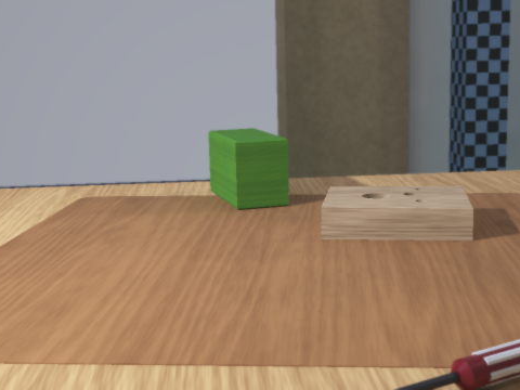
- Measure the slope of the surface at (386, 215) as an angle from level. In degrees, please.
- Around 90°.
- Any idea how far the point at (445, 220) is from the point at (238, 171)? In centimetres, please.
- Around 16.1 cm.
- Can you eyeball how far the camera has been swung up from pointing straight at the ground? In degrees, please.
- Around 80°.
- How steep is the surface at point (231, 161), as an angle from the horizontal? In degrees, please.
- Around 90°.
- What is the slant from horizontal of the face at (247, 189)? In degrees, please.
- Around 90°.
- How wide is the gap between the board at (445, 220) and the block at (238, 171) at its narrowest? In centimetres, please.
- Around 4.2 cm.
